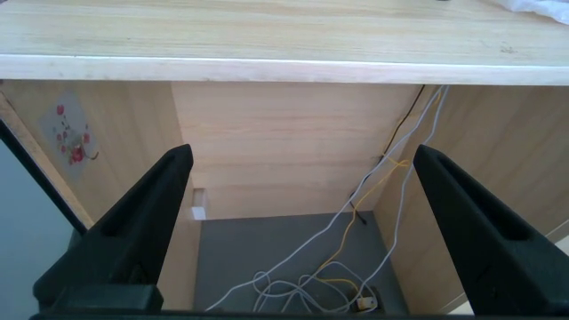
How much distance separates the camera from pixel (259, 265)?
1.059 meters
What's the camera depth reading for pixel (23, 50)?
0.210 meters
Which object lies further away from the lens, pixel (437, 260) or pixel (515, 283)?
pixel (437, 260)
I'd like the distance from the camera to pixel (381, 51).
0.245 meters
